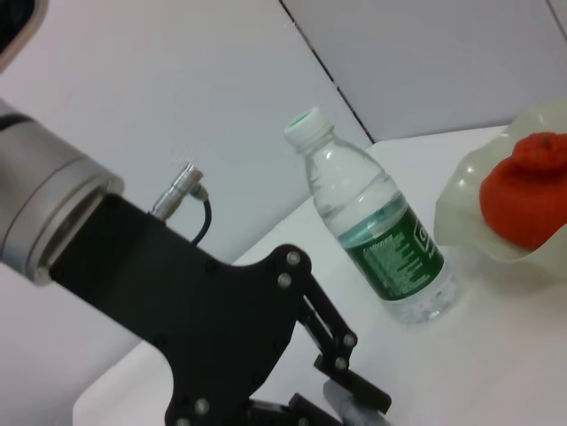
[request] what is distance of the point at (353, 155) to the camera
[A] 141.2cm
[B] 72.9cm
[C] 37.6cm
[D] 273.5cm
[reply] C
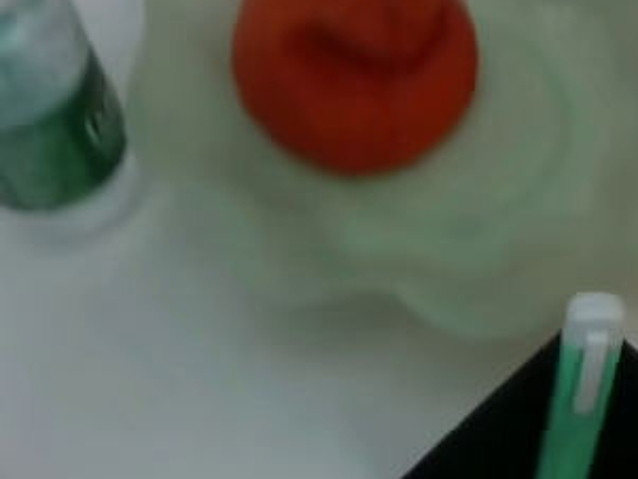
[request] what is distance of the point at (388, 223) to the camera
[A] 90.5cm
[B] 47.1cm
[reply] B
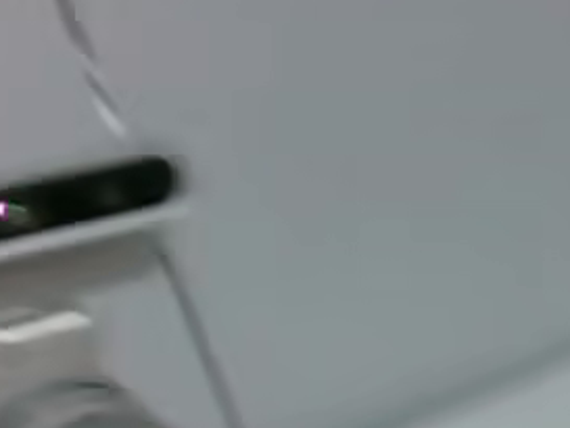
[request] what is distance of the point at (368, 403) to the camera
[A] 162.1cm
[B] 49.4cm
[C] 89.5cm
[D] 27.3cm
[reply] C
